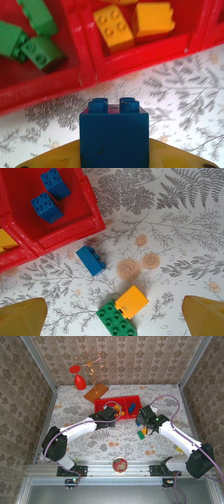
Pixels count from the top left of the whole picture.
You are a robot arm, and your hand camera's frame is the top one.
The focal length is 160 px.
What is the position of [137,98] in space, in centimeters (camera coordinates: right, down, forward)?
(3.2, 1.8, 20.1)

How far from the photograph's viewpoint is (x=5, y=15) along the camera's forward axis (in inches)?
7.77

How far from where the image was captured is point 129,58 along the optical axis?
0.536ft

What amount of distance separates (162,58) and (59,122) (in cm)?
13.8

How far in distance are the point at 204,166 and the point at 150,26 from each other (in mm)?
153

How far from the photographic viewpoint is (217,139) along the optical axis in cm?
20.2

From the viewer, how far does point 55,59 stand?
17.3 cm

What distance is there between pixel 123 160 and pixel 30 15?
17.1cm

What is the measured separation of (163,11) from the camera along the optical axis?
183mm

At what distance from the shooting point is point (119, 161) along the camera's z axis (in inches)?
2.85

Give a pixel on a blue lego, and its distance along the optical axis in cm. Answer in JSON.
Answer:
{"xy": [114, 146], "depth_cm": 7.2}

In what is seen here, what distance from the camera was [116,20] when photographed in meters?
0.189

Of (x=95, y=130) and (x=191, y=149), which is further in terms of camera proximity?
(x=191, y=149)

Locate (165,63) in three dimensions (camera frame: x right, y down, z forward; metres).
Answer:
(0.070, -0.027, 0.212)

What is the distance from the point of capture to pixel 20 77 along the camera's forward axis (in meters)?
0.189

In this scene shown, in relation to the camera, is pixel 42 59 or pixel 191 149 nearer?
pixel 42 59

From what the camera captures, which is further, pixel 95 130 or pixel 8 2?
pixel 8 2

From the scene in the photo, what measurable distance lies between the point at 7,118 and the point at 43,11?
0.126 metres
